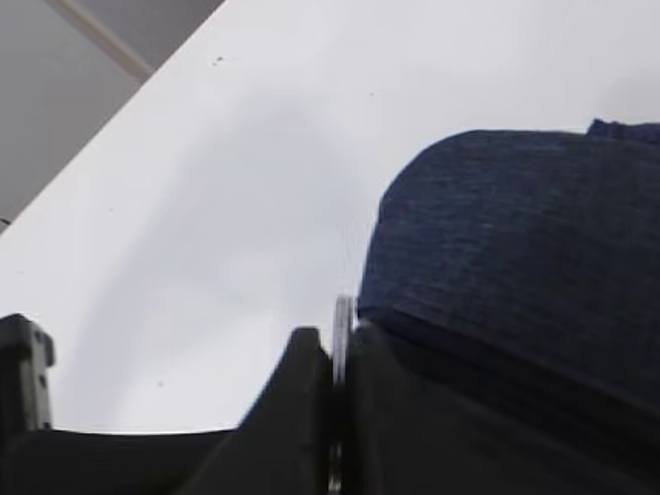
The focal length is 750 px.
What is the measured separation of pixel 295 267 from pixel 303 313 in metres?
0.036

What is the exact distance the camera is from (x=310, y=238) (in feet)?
1.618

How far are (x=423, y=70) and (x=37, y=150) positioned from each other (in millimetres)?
1074

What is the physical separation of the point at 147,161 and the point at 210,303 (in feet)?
0.571

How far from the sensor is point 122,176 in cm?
64.4

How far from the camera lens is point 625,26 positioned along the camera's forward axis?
0.435 meters

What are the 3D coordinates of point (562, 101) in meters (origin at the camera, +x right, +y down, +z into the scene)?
(0.134, -0.085, 0.434)

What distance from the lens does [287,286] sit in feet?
1.590

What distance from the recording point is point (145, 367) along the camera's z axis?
524 mm

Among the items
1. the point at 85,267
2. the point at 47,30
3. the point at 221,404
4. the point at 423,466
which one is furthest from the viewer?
the point at 47,30

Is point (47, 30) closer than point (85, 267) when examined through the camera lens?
No

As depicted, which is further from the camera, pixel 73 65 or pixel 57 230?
pixel 73 65

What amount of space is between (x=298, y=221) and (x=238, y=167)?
0.287 ft

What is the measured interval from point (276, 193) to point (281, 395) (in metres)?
0.438

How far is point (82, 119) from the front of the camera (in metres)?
1.417

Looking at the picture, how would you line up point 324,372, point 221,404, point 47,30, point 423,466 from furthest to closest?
point 47,30
point 221,404
point 324,372
point 423,466

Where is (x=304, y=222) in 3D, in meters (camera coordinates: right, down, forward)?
(-0.017, -0.016, 0.502)

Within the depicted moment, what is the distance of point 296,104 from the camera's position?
0.562 metres

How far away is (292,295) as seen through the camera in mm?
479

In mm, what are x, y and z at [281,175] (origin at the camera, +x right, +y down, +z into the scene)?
(-35, -52, 536)

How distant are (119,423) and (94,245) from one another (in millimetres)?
167

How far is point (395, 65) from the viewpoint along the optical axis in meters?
0.521

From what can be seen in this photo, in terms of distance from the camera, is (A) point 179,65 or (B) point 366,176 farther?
(A) point 179,65
